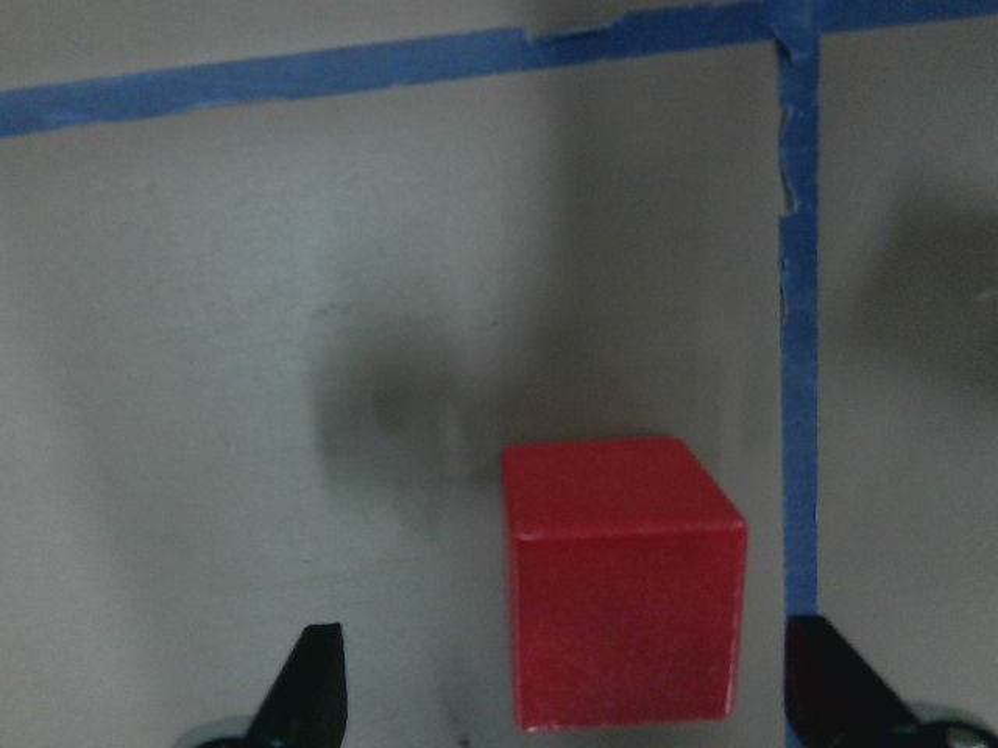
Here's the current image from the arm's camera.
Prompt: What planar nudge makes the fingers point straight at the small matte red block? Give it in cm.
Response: Right: 1.3 cm, then up: 2.5 cm.

